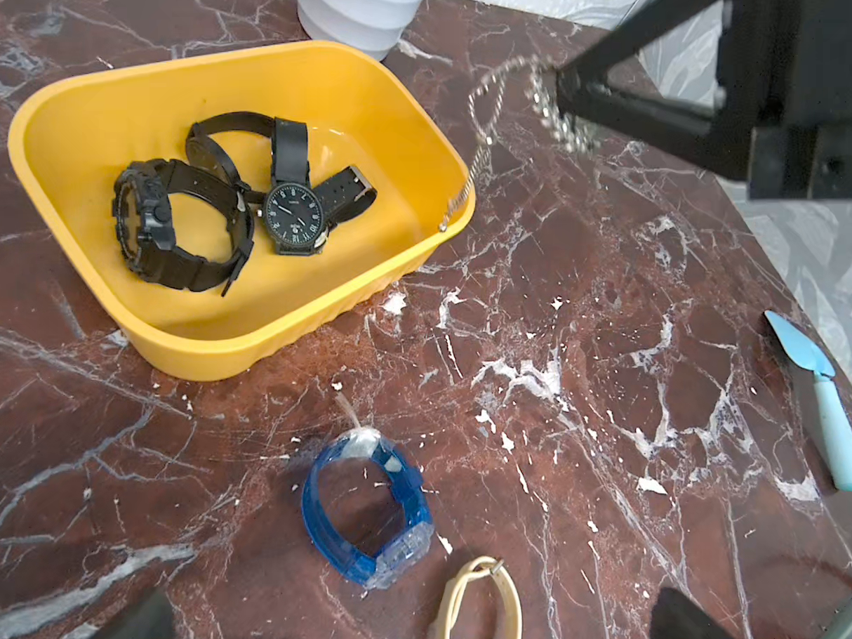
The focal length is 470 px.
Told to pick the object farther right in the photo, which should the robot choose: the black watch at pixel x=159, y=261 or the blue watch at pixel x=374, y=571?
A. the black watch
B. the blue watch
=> B
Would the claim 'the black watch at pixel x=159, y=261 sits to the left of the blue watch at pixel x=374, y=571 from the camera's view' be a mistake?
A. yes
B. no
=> B
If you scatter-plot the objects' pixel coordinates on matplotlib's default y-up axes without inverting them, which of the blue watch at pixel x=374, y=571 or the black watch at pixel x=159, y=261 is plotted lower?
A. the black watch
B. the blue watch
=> A
